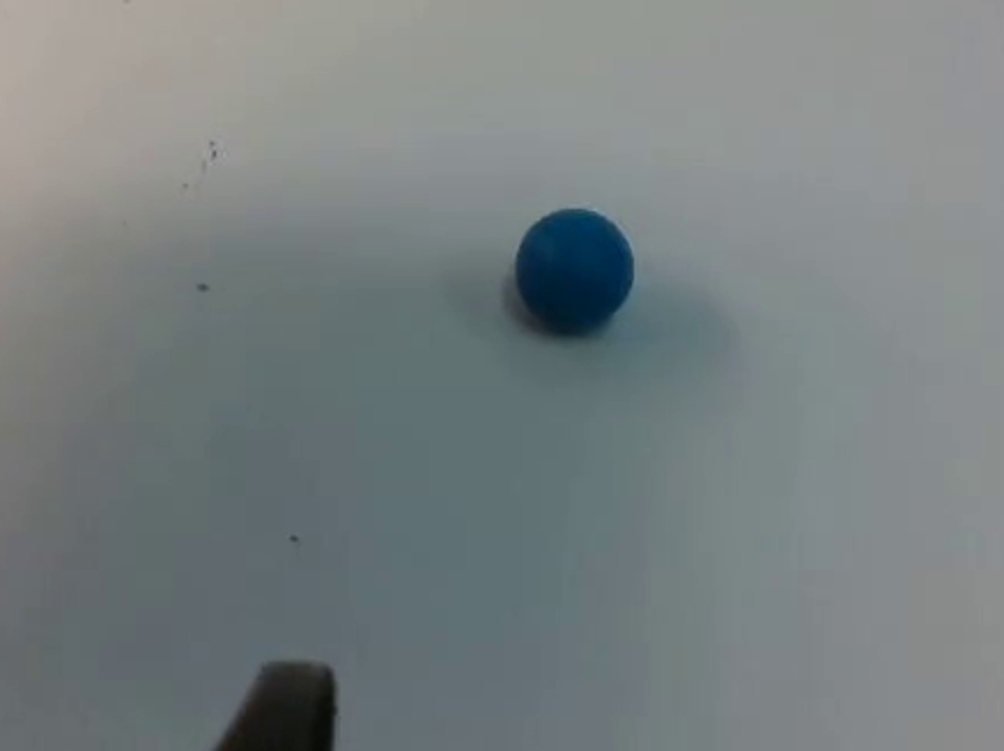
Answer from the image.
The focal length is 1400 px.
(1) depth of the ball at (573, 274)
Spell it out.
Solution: Forty-nine centimetres.
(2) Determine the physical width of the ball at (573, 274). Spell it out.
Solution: Four centimetres.
